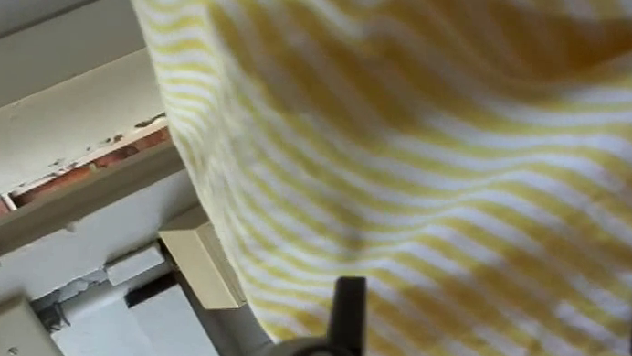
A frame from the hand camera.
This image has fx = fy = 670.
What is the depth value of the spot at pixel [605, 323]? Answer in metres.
Roughly 0.155 m.
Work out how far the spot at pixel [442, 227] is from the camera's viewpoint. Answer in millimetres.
Roughly 153 mm.
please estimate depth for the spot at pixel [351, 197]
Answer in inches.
Roughly 6.0 in.
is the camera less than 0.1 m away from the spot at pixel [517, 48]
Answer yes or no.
No.
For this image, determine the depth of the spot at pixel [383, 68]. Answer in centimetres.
Roughly 14.0 cm.
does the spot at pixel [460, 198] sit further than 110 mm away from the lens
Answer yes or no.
Yes.
